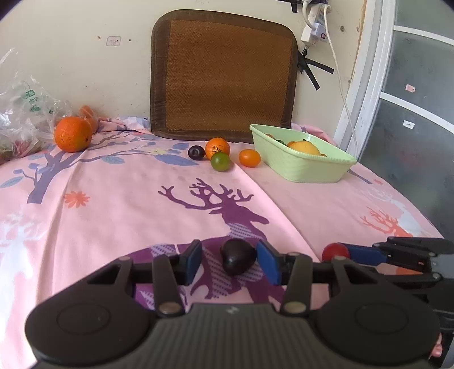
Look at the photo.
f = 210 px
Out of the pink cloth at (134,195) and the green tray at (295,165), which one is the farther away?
That's the green tray.
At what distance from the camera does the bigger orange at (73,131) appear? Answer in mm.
Its depth is about 258mm.
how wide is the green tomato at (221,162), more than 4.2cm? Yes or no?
no
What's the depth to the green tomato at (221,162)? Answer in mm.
296mm from the camera.
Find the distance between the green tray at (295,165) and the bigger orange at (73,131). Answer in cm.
Roughly 35.8cm in a straight line.
